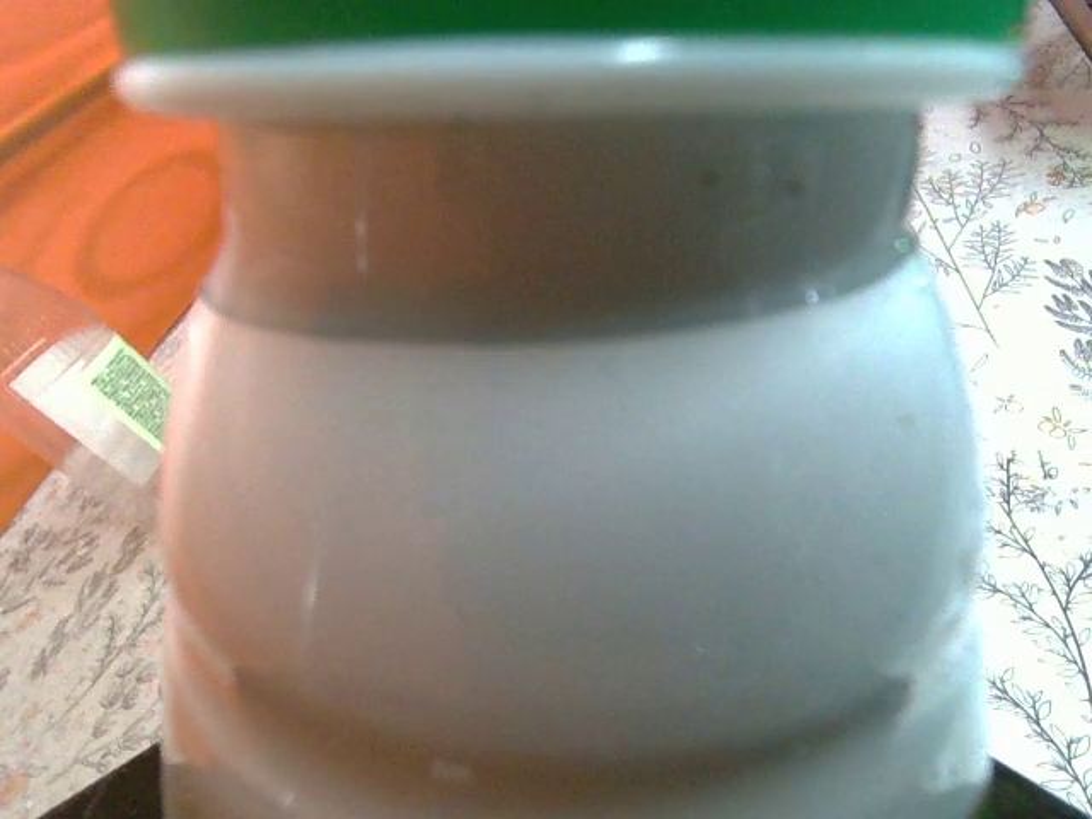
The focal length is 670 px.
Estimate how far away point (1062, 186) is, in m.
0.306
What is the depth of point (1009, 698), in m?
0.183
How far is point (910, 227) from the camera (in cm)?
32.9
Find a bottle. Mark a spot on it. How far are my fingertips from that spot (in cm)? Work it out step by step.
Where the fingertips would meet: at (558, 637), depth ≈ 9.6 cm
Bottle: at (86, 401), depth ≈ 30.8 cm
Ahead = object depth − fingertip depth = 30.8 − 9.6 = 21.2 cm
Right of the fingertips ≈ -21.7 cm
Down from the fingertips ≈ -3.6 cm
Distance = √(ahead² + right² + down²) = √(21.2² + (-21.7)² + (-3.6)²) = 30.5 cm
